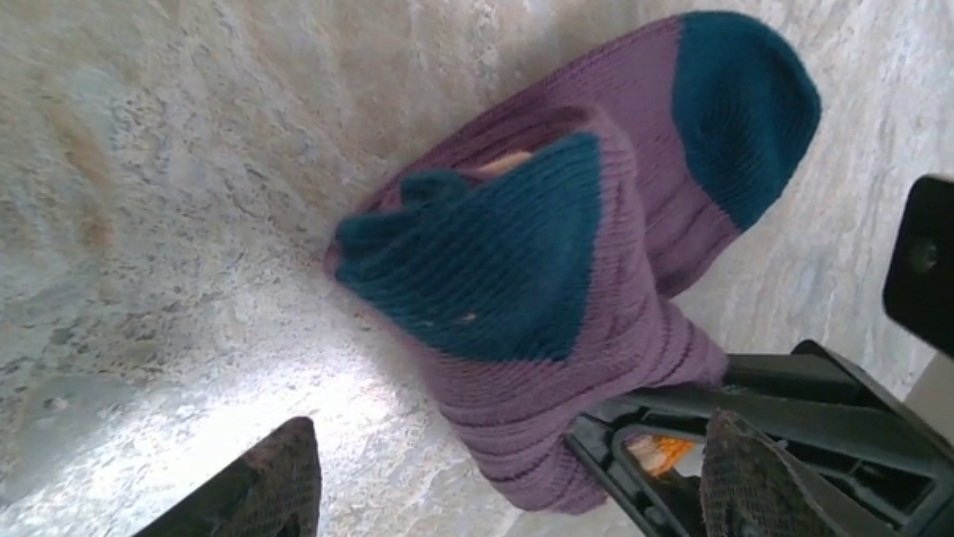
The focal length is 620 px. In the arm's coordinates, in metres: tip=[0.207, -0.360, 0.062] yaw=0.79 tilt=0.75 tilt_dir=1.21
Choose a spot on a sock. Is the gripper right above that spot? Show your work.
Sock: pixel (511, 279)
Spot straight below the gripper: (354, 351)
Offset right in the picture ~ 0.014 m
Offset up in the picture ~ 0.021 m
Picture right, in the arm's axes = (cos(yaw), sin(yaw)) = (cos(0.79), sin(0.79)) = (0.704, 0.710)
Picture up, in the arm's axes = (-sin(yaw), cos(yaw)) = (-0.710, 0.704)
Move = offset right * picture right + offset up * picture up = 0.014 * (0.704, 0.710) + 0.021 * (-0.710, 0.704) = (-0.005, 0.025) m
Goal = tip + move = (0.207, -0.360) + (-0.005, 0.025) = (0.202, -0.335) m
Distance to move = sqrt((-0.005)**2 + 0.025**2) = 0.025 m
Lined up (within 0.02 m)? 0.025 >= 0.02, so no
